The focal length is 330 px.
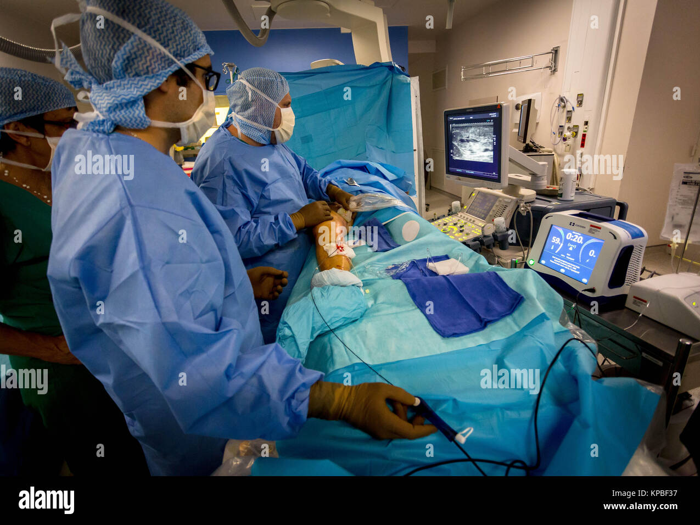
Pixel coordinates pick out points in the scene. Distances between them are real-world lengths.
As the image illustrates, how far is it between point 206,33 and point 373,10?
3.64 m

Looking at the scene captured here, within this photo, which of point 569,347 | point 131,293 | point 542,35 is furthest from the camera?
point 542,35

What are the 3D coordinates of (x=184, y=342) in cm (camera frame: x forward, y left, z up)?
(63, 31, -15)

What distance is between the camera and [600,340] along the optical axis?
115cm

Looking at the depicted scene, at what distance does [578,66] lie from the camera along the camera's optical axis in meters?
3.57

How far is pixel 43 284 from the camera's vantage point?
0.98 metres

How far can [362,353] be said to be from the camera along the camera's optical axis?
3.27ft

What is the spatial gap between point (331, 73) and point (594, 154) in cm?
301

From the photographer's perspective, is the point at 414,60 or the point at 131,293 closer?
the point at 131,293

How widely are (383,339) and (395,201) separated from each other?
1.16 metres

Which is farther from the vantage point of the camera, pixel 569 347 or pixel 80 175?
pixel 569 347

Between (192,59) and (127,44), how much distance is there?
12 cm

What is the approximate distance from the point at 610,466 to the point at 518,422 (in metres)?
0.18

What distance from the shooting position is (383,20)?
2.20 metres

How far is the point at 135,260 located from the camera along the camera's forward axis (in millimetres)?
597

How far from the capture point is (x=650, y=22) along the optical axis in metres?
2.90

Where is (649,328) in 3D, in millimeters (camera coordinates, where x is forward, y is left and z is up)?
(1009, -904, -200)

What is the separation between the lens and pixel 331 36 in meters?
5.12

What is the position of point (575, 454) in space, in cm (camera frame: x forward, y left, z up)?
(67, -45, -38)

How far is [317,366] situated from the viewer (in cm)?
103

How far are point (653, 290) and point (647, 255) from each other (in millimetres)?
3417

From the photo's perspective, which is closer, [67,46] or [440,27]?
[67,46]

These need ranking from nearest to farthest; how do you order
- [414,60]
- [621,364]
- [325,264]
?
[621,364]
[325,264]
[414,60]
